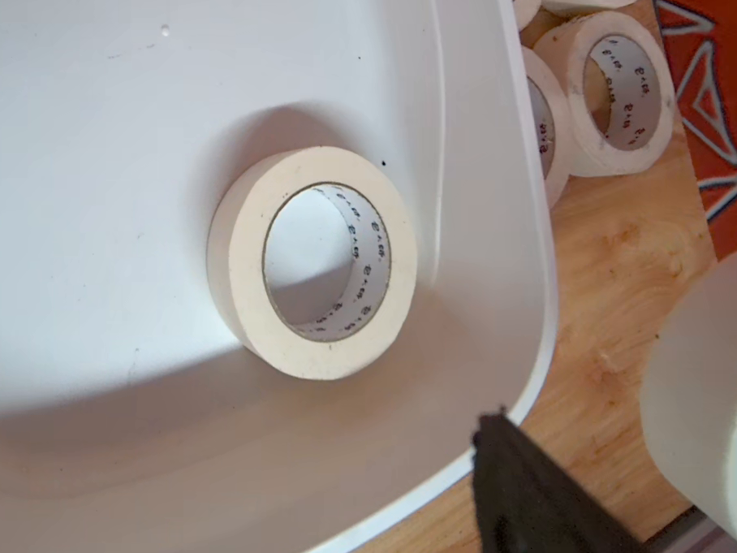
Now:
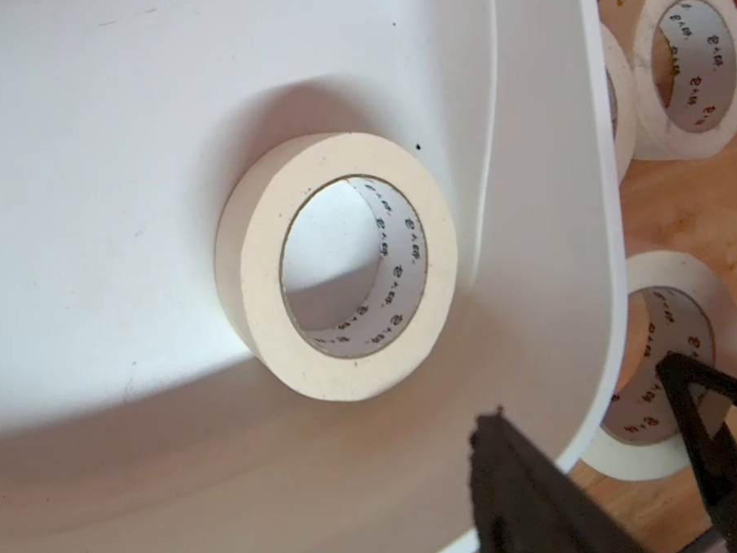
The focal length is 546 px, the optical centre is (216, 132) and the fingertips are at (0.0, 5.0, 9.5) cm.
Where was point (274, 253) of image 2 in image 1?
[257, 249]
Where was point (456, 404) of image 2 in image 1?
[420, 381]
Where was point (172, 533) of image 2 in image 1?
[171, 493]
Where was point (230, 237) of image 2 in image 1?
[220, 237]
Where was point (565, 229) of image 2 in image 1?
[505, 228]
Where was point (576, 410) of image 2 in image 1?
[519, 381]
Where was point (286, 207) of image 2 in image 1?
[266, 208]
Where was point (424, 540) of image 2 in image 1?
[388, 489]
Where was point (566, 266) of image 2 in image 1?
[507, 263]
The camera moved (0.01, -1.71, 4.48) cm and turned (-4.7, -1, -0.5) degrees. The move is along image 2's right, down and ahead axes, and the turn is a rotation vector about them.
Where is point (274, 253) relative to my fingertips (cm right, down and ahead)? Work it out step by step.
Same point in image 1: (257, 249)
Lens distortion: small
With the camera's turn undone = (257, 249) rotated by (4.7, 1, 0.5) degrees = (265, 203)
Disparity in y = 203 - 253 = -50 px
Pixels from centre = 203 - 132 = 71 px
Depth = (focal length × move down - pixels from centre × move ahead) / disparity = (546 × (-1.71) - 71 × 4.48) / (-50) = (-933.66 - 318.08) / (-50) = -1251.74 / (-50) = 25.0 cm
Right of the camera ≈ 2.7 cm
Down from the camera ≈ 5.2 cm
From the fingertips = (right, down, depth) - fingertips = (2.7, 5.2, 25.0) - (0.0, 5.0, 9.5) = (2.7, 0.2, 15.5) cm
Would closing now pinch that exact spot? no
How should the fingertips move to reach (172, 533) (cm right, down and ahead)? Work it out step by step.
Same point in image 1: (171, 493)
Lens distortion: small
With the camera's turn undone = (171, 493) rotated by (4.7, 1, 0.5) degrees = (180, 431)
Disparity in y = 431 - 533 = -102 px
Pixels from centre = 431 - 132 = 299 px
Depth = (focal length × move down - pixels from centre × move ahead) / disparity = (546 × (-1.71) - 299 × 4.48) / (-102) = (-933.66 - 1339.52) / (-102) = -2273.18 / (-102) = 22.3 cm
Right of the camera ≈ -1.8 cm
Down from the camera ≈ 15.3 cm
From the fingertips = (right, down, depth) - fingertips = (-1.8, 15.3, 22.3) - (0.0, 5.0, 9.5) = (-1.8, 10.3, 12.8) cm
Would closing now pinch that exact spot? no
